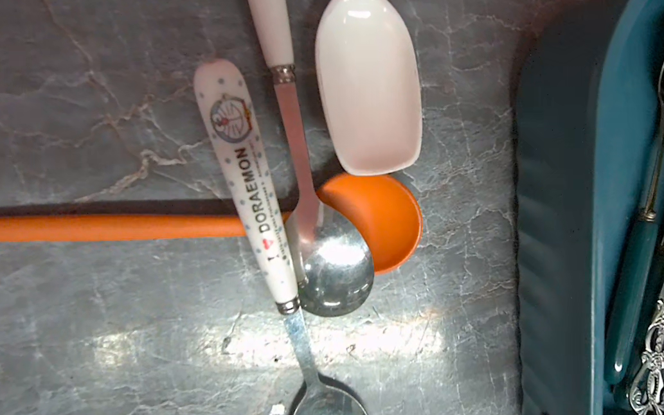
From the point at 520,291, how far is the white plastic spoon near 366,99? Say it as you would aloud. eleven centimetres
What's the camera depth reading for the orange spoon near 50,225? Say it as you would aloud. sixteen centimetres
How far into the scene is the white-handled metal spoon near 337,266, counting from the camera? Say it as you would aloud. seventeen centimetres
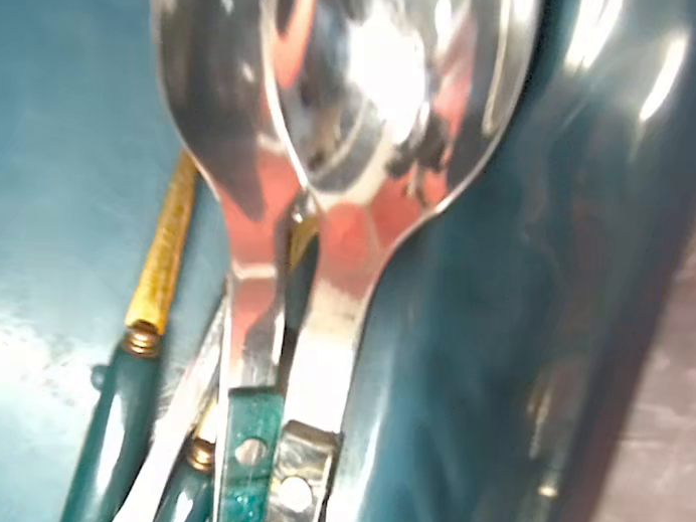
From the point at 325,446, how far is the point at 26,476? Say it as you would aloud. eight centimetres
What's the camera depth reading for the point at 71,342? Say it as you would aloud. fifteen centimetres
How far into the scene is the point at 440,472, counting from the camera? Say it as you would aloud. fourteen centimetres
